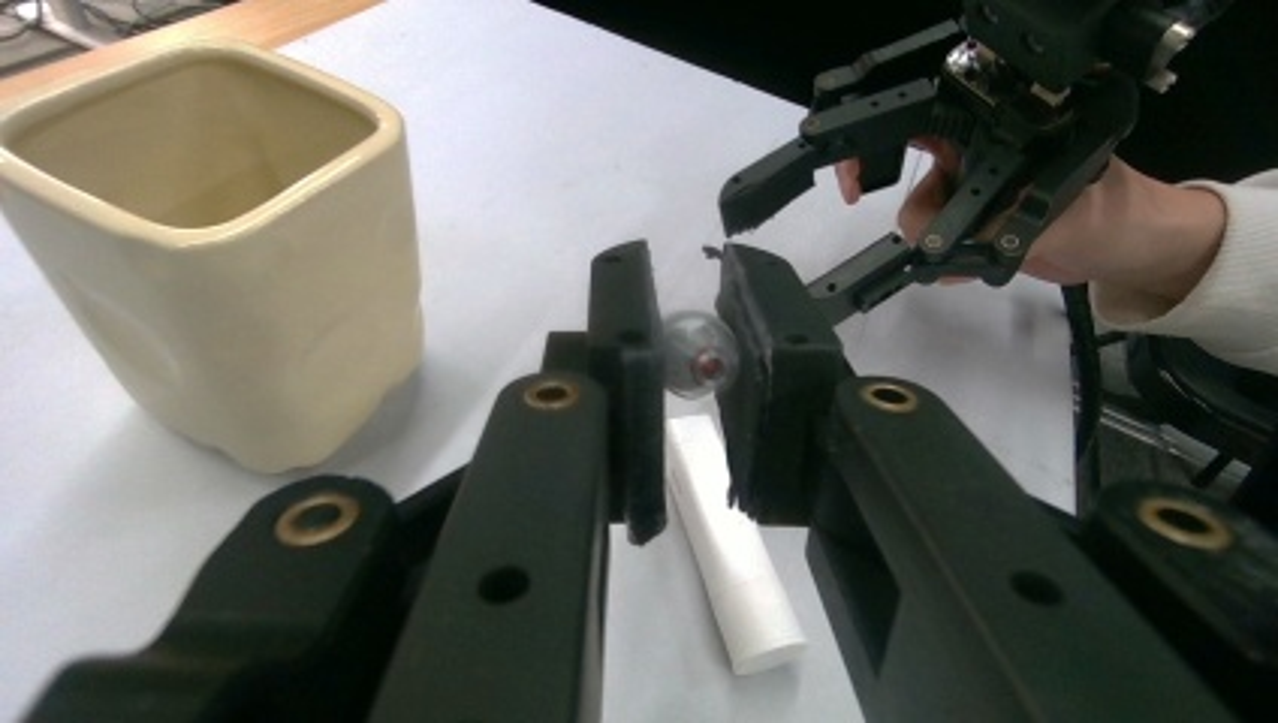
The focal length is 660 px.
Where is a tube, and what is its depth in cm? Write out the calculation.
Location: (733, 564)
Endpoints: (670, 419), (774, 666)
Size in the image = √((774 - 670)² + (666 - 419)²) = 268 px
Physical size ≈ 9.0 cm
Depth = focal length × physical size / size in the image = 660 × 9.0 / 268 = 22.2 cm
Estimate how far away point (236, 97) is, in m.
0.209
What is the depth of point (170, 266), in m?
0.147
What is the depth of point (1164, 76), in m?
0.206
